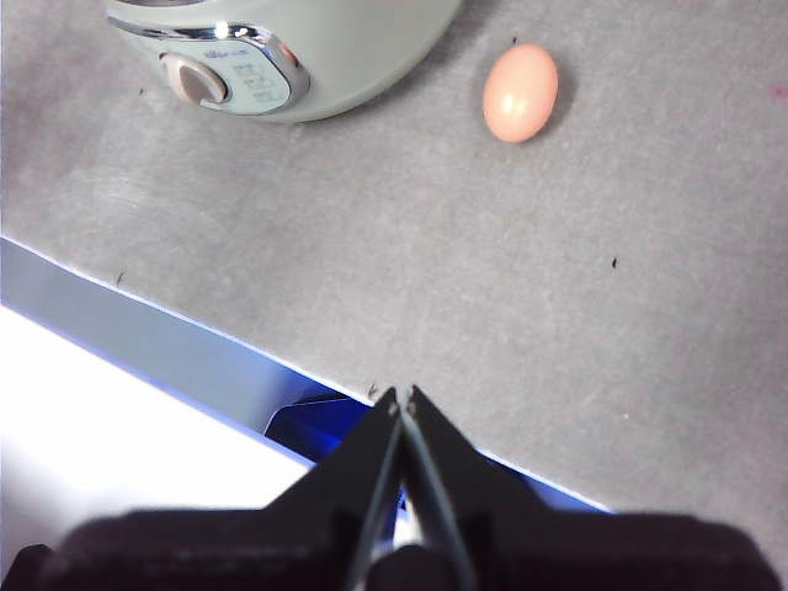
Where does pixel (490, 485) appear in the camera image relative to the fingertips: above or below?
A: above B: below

B

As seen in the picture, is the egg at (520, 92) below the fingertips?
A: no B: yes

A

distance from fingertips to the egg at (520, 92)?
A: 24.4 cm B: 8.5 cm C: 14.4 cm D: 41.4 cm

A

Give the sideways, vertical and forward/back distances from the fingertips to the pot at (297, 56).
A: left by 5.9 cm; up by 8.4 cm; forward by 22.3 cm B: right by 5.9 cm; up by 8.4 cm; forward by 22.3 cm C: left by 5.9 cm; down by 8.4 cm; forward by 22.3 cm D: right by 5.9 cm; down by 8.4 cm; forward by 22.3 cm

A

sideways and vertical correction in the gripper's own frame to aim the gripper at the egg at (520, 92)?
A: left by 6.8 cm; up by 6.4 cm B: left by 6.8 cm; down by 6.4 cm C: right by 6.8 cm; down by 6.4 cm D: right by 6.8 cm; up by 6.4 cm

D

